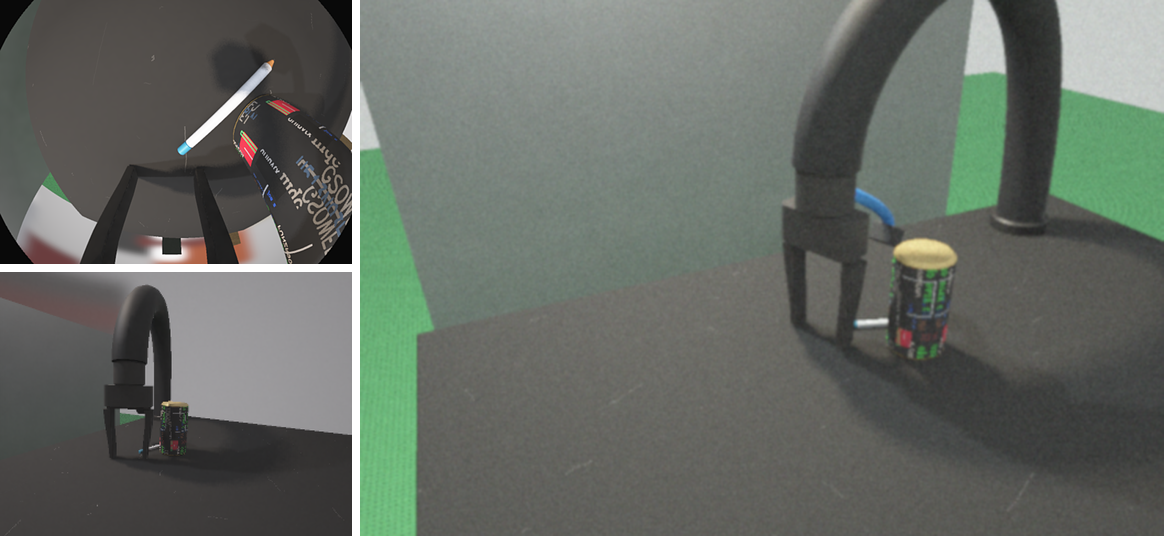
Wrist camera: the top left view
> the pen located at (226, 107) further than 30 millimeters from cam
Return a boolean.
true
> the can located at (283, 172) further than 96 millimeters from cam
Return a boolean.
false
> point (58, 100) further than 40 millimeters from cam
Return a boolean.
true
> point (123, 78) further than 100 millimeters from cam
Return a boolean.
false
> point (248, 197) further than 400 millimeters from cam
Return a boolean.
false
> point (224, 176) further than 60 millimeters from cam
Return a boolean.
true
